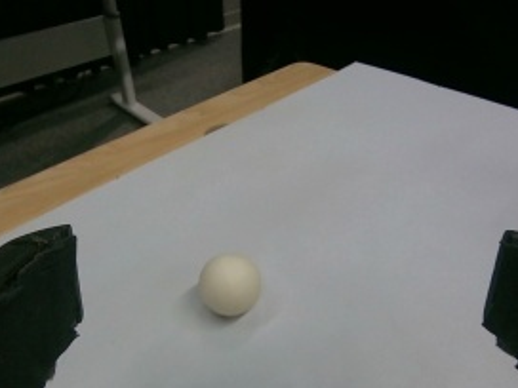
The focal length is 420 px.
Q: the ball how wide
Tell me briefly.
A: It's about 4.1 cm across.
Q: How far is the ball from me, looking through this camera? Tell me briefly.
A: Around 25.0 cm.
